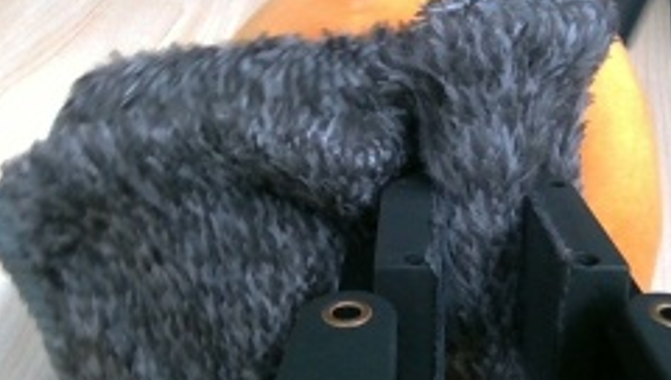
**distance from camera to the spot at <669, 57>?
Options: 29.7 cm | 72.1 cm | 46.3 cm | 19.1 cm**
29.7 cm

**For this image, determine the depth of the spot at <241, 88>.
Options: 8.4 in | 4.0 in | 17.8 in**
4.0 in

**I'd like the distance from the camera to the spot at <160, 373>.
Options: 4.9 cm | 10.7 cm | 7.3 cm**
10.7 cm

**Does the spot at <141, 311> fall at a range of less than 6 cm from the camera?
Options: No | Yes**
No

